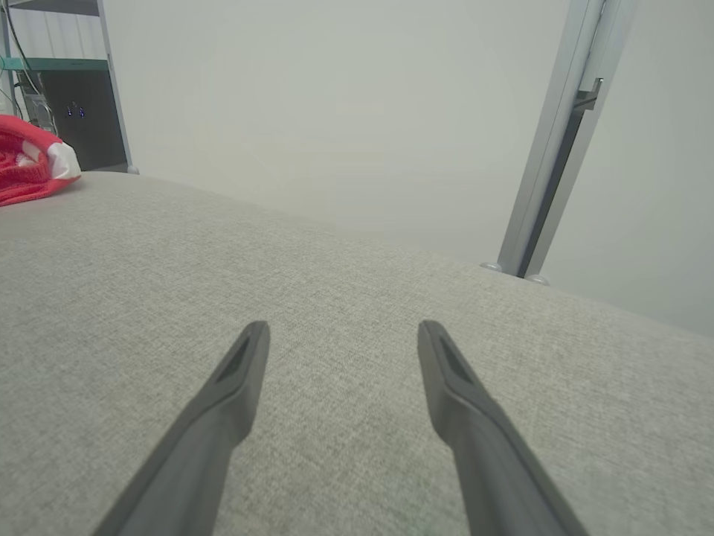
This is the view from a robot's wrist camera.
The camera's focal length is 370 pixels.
### Can you tell if pixel (40, 407) is closer to the camera than the metal post located at (552, 148)?
Yes.

### Pixel (245, 374) — depth?
8.2 centimetres.

### Depth order question: does pixel (316, 261) come after pixel (18, 211) going away from the camera?
No.

